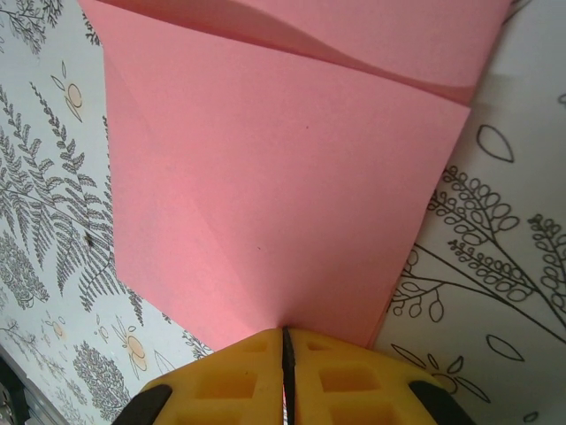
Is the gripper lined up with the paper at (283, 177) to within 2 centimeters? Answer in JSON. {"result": false}
